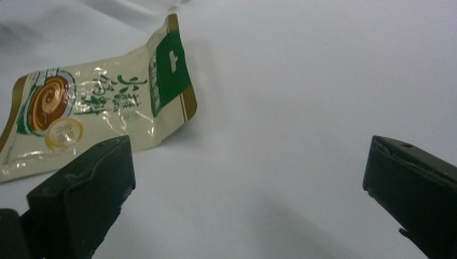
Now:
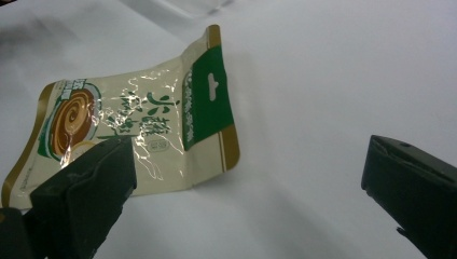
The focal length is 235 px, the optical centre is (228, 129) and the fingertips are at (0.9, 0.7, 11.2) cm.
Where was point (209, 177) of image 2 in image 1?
[174, 129]
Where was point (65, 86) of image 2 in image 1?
[38, 76]
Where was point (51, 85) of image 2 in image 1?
[24, 77]
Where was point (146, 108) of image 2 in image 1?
[117, 88]
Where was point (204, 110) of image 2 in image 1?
[167, 81]
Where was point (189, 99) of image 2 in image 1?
[155, 75]
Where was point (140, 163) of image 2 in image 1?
[115, 131]
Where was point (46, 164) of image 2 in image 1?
[27, 140]
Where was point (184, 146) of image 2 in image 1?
[153, 113]
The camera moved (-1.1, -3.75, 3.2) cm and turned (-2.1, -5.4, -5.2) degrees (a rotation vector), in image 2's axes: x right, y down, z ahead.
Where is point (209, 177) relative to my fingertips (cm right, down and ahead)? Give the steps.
Match in image 1: (174, 129)
Lens distortion: small
Corrected for the turn = (174, 129) rotated by (2.1, 5.4, 5.2) degrees = (197, 117)
Disparity in y = 117 − 177 = -60 px
Pixels from centre = 117 − 129 = -12 px
Depth = (focal length × move down − pixels from centre × move ahead) ÷ disparity = (235 × (-3.75) − (-12) × 3.2) ÷ (-60) = (-881.25 − (-38.4)) ÷ (-60) = -842.85 ÷ (-60) = 14.0 cm
Right of the camera = (x − centre x) × depth ÷ focal length = (209 − 228) × 14.0 ÷ 235 = -1.1 cm
Down from the camera = (y − centre y) × depth ÷ focal length = (177 − 129) × 14.0 ÷ 235 = 2.9 cm
Offset = (right, down, depth) − fingertips = (-1.1, 2.9, 14.0) − (0.9, 0.7, 11.2) = (-2.0, 2.2, 2.8) cm
Would closing now pinch that exact spot? no
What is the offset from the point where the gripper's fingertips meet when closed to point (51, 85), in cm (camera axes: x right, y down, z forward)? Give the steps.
Match in image 1: (24, 77)
Lens distortion: small
Corrected for the turn = (24, 77) rotated by (2.1, 5.4, 5.2) degrees = (64, 56)
Disparity in y = 56 − 85 = -29 px
Pixels from centre = 56 − 129 = -73 px
Depth = (focal length × move down − pixels from centre × move ahead) ÷ disparity = (235 × (-3.75) − (-73) × 3.2) ÷ (-29) = (-881.25 − (-233.6)) ÷ (-29) = -647.65 ÷ (-29) = 22.3 cm
Right of the camera ≈ -17.0 cm
Down from the camera ≈ -4.2 cm
Offset = (right, down, depth) − fingertips = (-17.0, -4.2, 22.3) − (0.9, 0.7, 11.2) = (-17.9, -4.9, 11.1) cm
Would closing now pinch that exact spot? no
